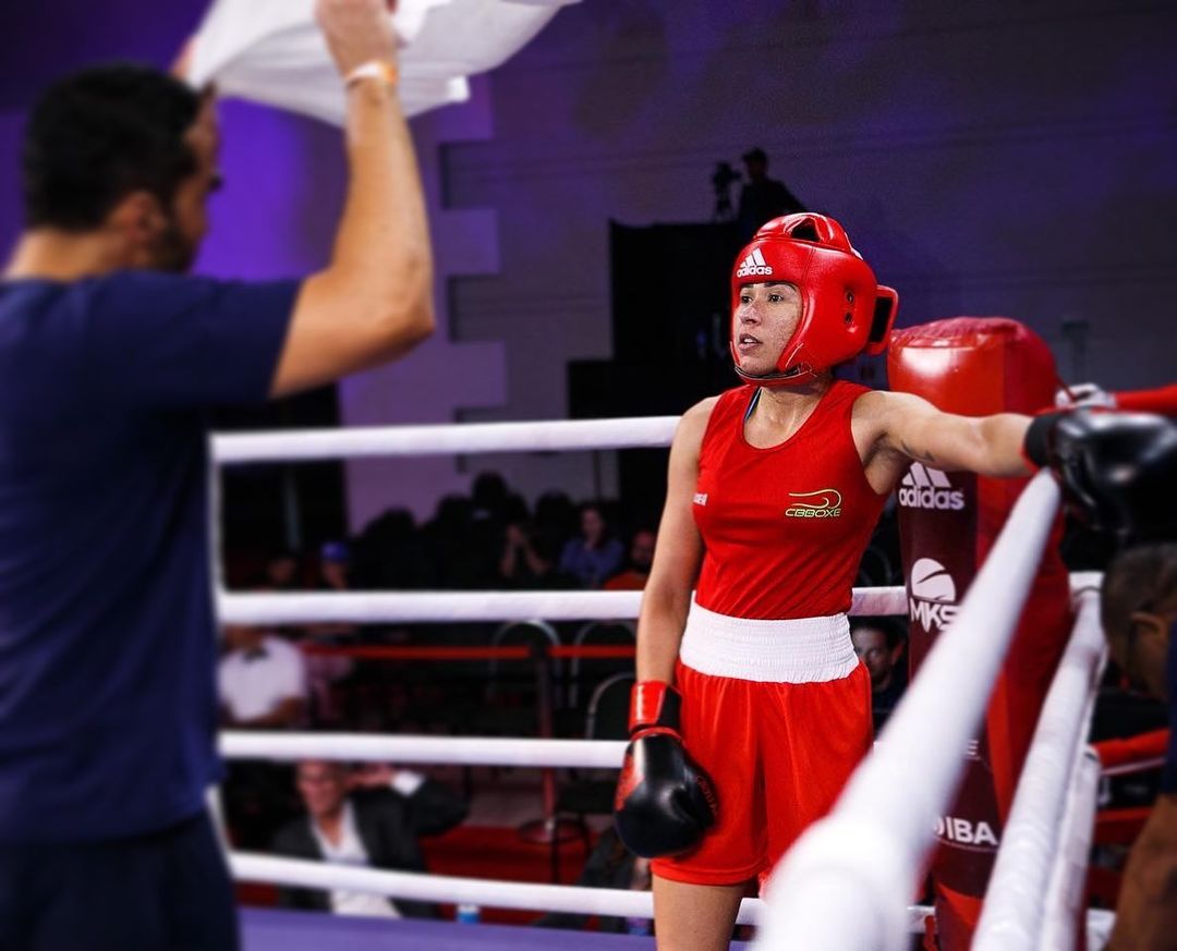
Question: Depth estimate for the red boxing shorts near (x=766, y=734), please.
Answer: 2.81 metres.

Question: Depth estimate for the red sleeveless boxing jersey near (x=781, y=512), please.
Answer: 2.75 metres.

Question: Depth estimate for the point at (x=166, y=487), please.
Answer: 2.02 metres.

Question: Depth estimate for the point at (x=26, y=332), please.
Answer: 1.92 metres.

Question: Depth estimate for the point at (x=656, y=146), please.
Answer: 2.90 metres.

